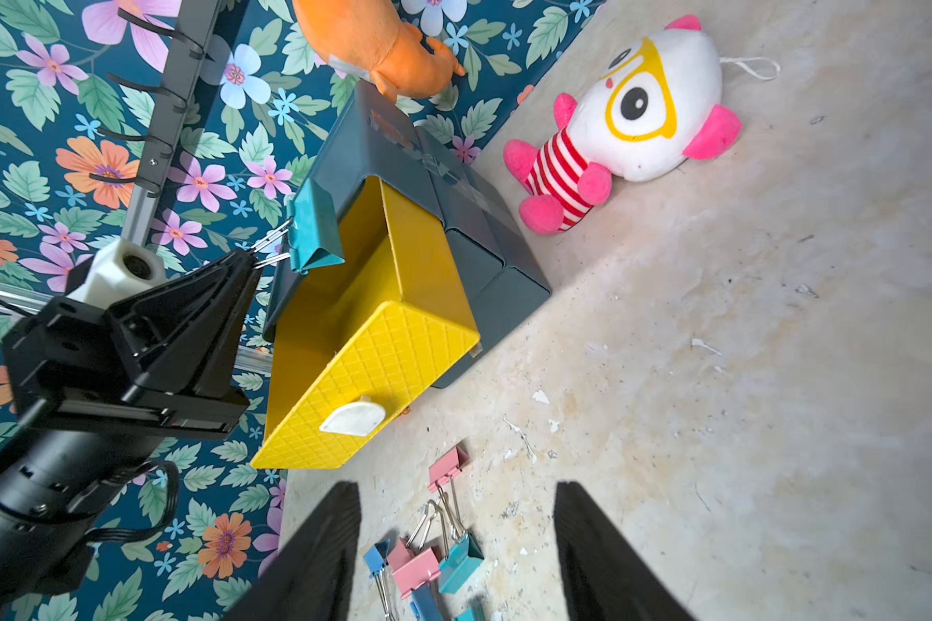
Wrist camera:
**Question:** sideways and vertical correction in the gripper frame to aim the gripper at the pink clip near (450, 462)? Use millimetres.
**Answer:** left by 1 millimetre / down by 222 millimetres

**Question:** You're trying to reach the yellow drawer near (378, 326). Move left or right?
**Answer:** left

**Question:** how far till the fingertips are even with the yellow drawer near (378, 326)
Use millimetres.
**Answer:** 92 millimetres

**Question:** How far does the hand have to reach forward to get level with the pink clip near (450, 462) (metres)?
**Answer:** 0.200 metres

